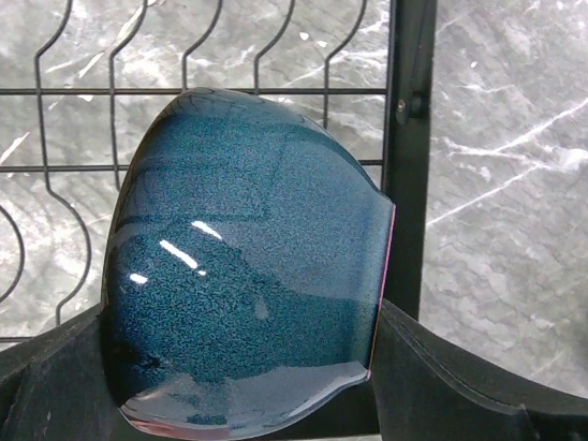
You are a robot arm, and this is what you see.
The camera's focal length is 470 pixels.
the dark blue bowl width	3 in
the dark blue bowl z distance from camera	5 in
